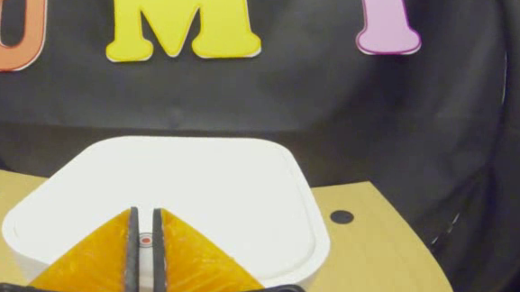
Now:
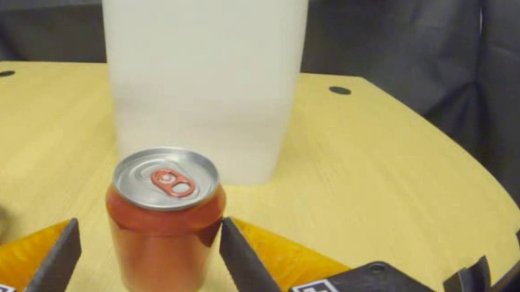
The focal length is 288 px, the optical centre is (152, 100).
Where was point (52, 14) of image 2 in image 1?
[31, 128]
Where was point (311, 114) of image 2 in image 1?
hidden
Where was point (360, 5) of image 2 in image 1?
[376, 111]
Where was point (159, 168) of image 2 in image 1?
out of view
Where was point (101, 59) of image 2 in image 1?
hidden
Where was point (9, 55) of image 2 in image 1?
out of view
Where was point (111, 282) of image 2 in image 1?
out of view
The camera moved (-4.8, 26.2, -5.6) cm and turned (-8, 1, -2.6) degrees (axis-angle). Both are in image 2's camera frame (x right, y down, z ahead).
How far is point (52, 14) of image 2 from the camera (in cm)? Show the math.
Same point in image 1: (31, 128)
Lens distortion: too large to triangulate
Estimated depth ~ 79.9 cm
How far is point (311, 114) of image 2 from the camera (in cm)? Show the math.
Same point in image 1: hidden, so can't triangulate
Estimated depth ~ 45.7 cm
